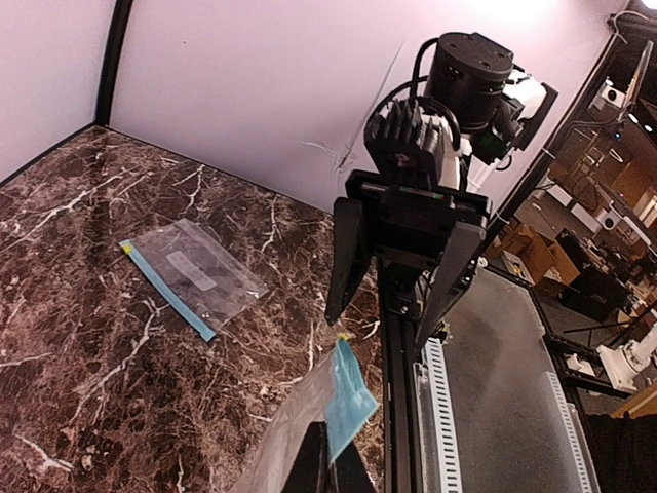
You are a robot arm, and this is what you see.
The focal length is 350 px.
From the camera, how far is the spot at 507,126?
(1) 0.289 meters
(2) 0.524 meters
1
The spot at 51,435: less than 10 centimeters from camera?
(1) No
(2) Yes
1
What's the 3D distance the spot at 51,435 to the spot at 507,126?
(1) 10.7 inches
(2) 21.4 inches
2
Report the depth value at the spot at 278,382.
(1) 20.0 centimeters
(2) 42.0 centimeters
2
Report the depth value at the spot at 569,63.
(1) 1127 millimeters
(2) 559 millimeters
2
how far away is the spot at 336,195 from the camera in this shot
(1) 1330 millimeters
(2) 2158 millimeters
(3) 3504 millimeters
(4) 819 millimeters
4
